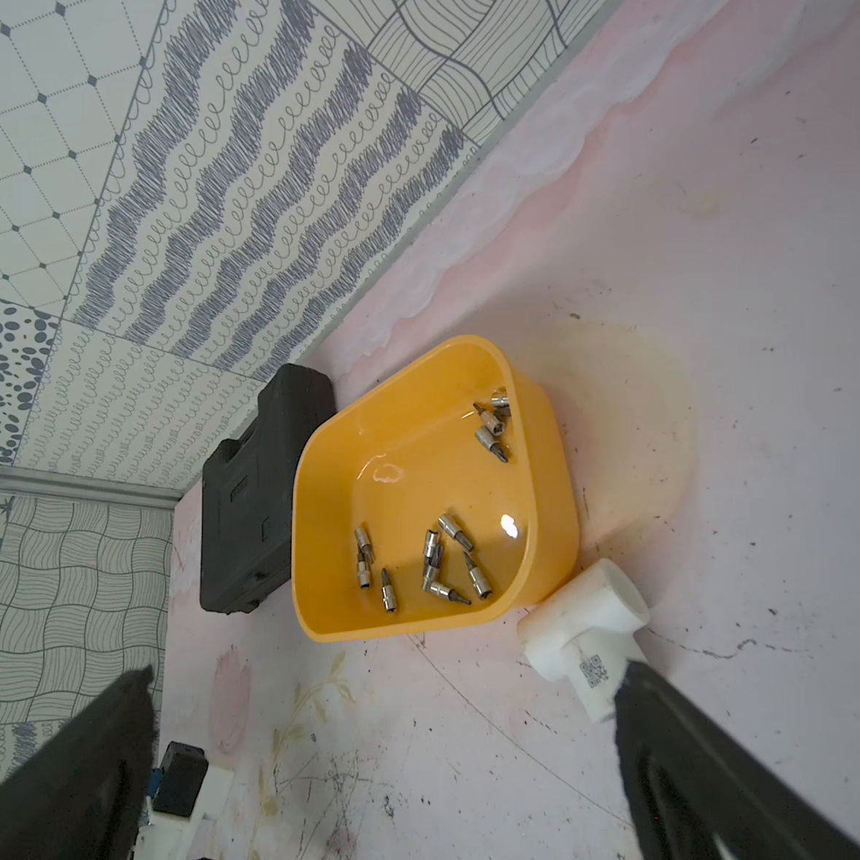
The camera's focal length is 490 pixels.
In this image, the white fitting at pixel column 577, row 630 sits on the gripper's right.
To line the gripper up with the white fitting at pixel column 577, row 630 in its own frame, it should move 4 in to the right and 4 in down.
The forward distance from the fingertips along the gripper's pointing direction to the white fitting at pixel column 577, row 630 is 4 in.
